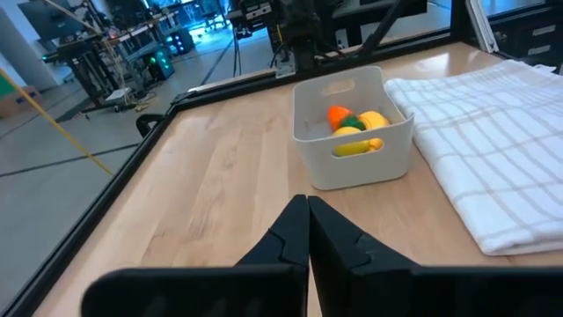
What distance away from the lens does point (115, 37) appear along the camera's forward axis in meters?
3.38

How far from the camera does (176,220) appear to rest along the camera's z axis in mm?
392

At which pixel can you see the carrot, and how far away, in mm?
(339, 114), 443 mm

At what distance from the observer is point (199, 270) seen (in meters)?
0.04

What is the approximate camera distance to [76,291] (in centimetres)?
33.4

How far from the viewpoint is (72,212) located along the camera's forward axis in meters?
1.95

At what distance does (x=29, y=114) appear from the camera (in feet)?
15.25

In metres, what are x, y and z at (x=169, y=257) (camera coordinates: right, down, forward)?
(-0.137, 0.114, 0.338)

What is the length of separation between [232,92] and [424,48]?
466 millimetres

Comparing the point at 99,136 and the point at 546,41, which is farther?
the point at 99,136

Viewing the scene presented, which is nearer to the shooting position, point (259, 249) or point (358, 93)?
point (259, 249)

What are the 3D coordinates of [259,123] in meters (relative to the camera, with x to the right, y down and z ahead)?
(-0.049, -0.075, 0.565)

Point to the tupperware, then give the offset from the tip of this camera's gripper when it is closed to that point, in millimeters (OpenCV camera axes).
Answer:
(353, 140), offset (65, -42, 198)

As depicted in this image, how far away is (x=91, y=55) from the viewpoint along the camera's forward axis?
3.40 meters

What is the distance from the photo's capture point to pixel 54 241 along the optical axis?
1.73m

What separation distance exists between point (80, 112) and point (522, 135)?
14.750 feet

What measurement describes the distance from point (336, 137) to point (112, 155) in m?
2.72

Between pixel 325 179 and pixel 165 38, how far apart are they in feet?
14.83

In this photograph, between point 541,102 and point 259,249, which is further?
point 541,102
